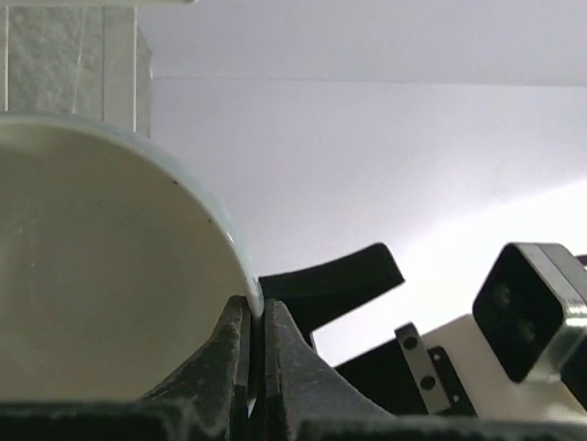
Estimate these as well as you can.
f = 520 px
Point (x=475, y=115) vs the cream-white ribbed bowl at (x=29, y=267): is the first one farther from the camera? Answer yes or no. yes
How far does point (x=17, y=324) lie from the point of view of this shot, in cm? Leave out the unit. 17.5
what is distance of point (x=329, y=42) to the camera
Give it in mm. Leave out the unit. 800
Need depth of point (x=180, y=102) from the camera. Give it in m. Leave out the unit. 0.915
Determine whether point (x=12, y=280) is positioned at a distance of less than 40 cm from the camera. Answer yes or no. yes
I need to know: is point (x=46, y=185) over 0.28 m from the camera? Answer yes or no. no
